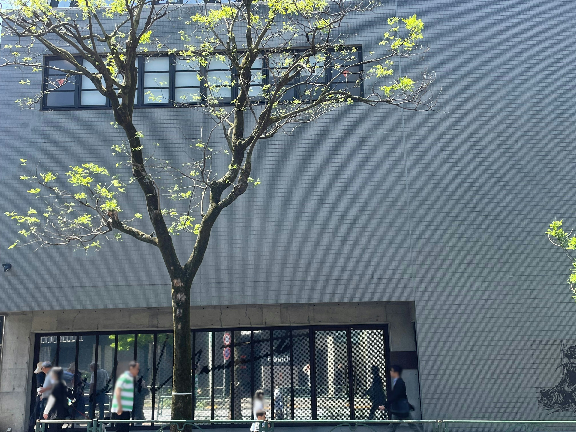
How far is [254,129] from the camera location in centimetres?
1287

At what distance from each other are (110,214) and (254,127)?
6.12 metres

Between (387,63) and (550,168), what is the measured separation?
4.92m

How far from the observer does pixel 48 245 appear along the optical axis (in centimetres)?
1298

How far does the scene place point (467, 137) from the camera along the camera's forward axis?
534 inches

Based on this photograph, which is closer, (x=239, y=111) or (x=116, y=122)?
(x=239, y=111)

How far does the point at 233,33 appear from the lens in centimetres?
1414

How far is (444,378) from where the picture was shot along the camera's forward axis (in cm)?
1245

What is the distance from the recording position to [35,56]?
41.2 ft

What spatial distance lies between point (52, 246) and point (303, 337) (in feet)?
22.6

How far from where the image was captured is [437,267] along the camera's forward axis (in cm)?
1306

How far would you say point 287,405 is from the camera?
45.2 feet

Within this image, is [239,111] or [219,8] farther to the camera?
[219,8]

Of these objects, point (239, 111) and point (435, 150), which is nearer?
point (239, 111)

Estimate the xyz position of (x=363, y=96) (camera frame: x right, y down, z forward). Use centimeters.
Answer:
(195, -311, 1369)

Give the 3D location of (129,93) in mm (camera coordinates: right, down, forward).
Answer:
(-2732, -2114, 9109)

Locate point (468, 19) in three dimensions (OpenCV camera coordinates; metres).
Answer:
(4.79, -5.20, 13.98)

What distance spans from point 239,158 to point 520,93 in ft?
27.6

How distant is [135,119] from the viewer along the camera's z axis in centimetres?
1394

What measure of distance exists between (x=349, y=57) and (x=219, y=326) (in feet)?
25.9

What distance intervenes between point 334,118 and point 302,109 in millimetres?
4603
